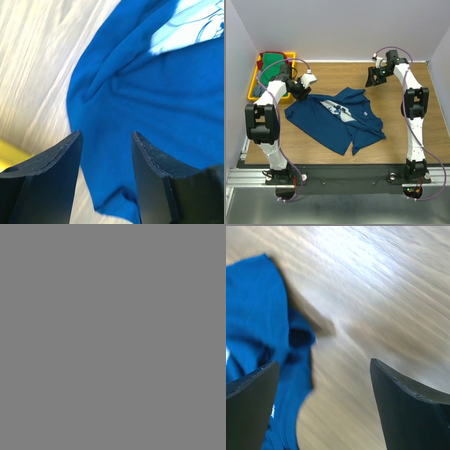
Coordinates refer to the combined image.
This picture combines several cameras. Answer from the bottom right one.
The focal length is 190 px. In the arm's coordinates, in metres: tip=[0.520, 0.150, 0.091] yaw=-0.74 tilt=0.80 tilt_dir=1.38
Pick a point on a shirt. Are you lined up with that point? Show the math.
Shirt: at (241, 310)
Spot straight below the gripper: (350, 347)
Gap right in the picture ≈ -0.148 m
Gap up in the picture ≈ 0.038 m
Picture right, in the arm's axes = (cos(yaw), sin(yaw)) = (cos(-0.74), sin(-0.74)) = (0.738, -0.674)
Picture up, in the arm's axes = (-sin(yaw), cos(yaw)) = (0.674, 0.738)
Move = gap right × picture right + gap up × picture up = -0.148 × (0.738, -0.674) + 0.038 × (0.674, 0.738) = (-0.084, 0.128) m
New position = tip + move = (0.520, 0.150) + (-0.084, 0.128) = (0.436, 0.278) m
Distance to move = √((-0.084)² + 0.128²) = 0.153 m
Lined up (within 0.02 m)? 0.153 ≥ 0.02, so no
